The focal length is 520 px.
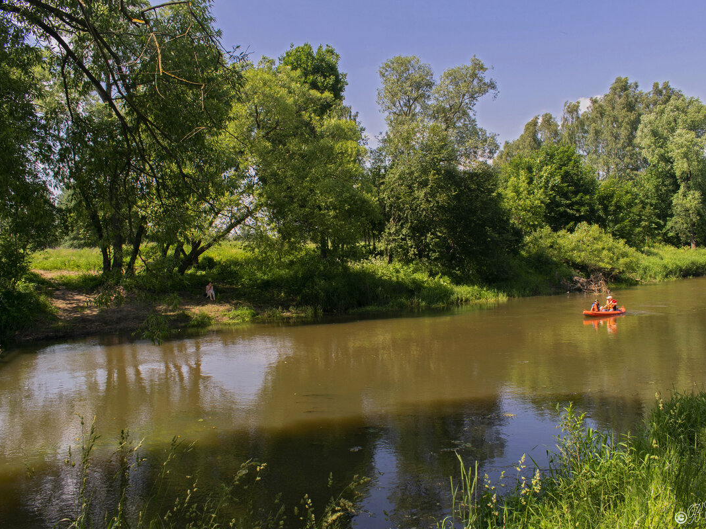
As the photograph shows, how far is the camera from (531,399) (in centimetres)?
949

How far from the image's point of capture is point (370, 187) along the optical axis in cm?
2706

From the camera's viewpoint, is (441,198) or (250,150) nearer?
(250,150)

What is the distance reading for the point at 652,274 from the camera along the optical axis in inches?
1385

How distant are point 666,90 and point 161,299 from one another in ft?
231

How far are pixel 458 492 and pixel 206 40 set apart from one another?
570 centimetres

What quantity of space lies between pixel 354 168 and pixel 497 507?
893 inches

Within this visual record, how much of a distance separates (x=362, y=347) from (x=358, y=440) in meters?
7.70

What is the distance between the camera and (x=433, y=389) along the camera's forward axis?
1056 cm

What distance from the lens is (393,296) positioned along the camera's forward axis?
83.0ft

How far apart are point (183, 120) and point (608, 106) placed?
220 feet

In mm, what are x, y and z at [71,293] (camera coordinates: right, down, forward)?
(-11284, 1180, 20788)

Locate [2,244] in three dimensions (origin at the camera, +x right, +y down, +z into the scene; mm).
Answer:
(-12623, -727, 18648)

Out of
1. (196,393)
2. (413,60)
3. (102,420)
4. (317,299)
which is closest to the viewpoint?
(102,420)

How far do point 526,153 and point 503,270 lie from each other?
34.0 meters

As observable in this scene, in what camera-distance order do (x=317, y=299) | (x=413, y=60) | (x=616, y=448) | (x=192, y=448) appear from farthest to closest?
(x=413, y=60) → (x=317, y=299) → (x=192, y=448) → (x=616, y=448)

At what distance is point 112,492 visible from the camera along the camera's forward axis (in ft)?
20.5

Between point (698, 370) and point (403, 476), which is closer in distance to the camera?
point (403, 476)

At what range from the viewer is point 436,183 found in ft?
90.6

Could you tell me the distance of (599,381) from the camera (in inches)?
415

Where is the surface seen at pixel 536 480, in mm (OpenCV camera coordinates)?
(1469, 1732, 4152)

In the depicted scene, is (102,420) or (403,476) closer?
(403,476)

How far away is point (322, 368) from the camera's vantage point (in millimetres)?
12829
